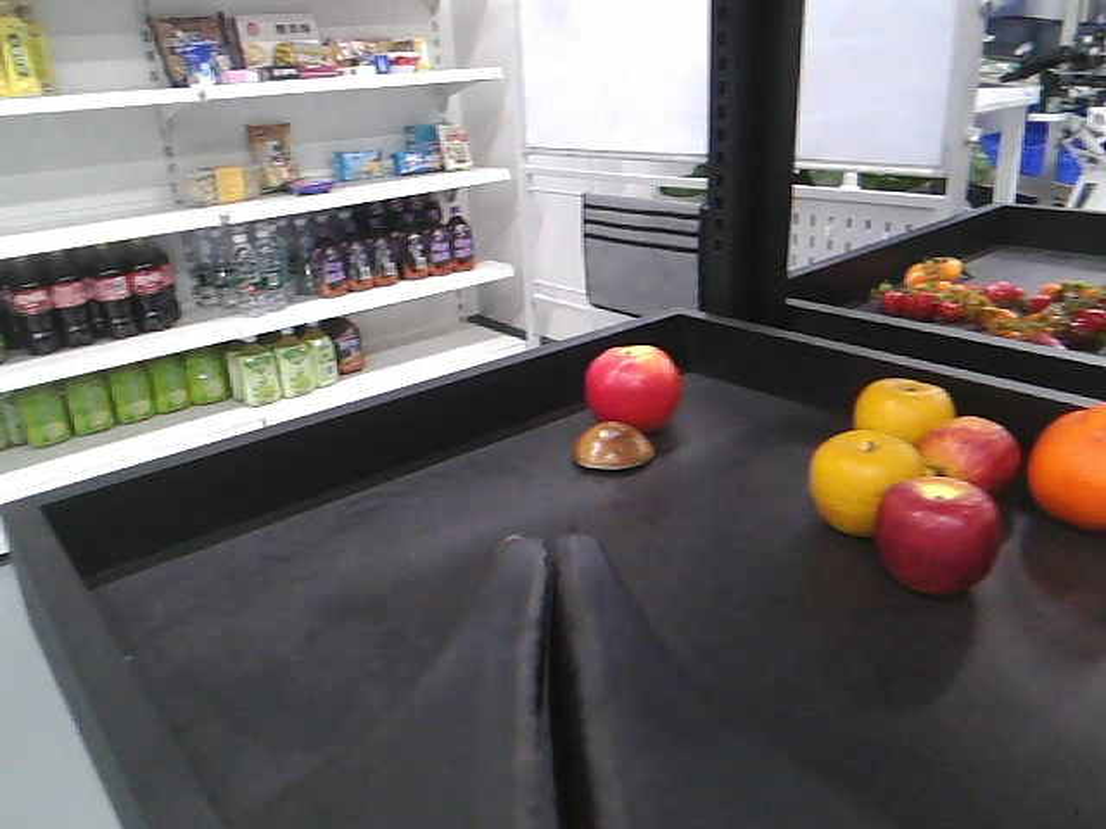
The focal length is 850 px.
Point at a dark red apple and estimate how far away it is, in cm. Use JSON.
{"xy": [937, 534], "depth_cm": 56.3}
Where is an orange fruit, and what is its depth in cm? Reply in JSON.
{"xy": [1072, 468], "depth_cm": 63.2}
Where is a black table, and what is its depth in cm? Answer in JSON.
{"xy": [348, 641], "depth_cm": 57.6}
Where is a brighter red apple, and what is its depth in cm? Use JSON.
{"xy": [635, 386], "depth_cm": 82.4}
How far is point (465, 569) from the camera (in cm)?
65.1
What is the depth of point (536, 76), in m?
2.226
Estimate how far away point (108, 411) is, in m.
2.335
